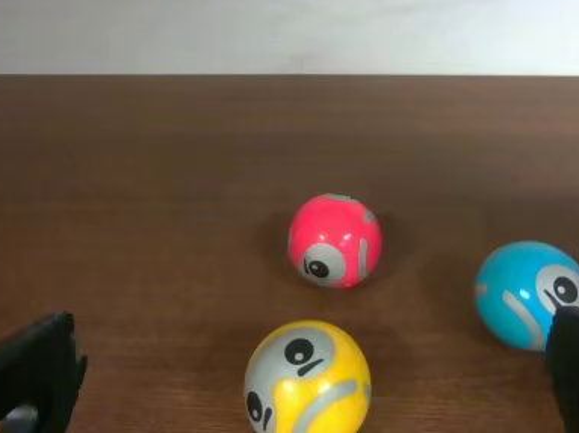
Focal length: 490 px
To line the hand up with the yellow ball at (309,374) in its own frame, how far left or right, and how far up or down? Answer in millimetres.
left 4; down 96
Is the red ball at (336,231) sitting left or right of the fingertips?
right
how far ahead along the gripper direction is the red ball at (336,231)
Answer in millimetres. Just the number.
173
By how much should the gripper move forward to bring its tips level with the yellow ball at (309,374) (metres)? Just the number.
0.073
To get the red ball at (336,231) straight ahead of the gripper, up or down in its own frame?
down
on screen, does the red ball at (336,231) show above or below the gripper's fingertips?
above
